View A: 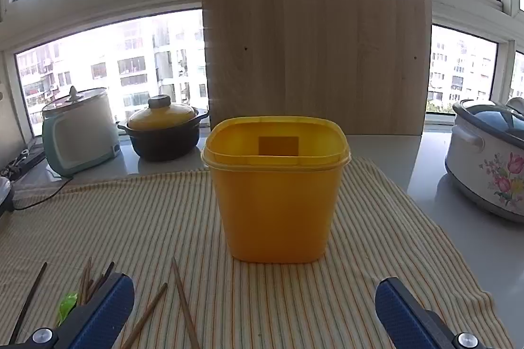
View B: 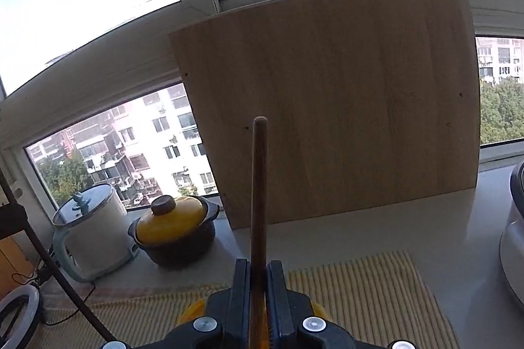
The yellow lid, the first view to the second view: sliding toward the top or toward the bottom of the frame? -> Toward the bottom.
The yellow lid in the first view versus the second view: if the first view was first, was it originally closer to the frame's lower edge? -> No.
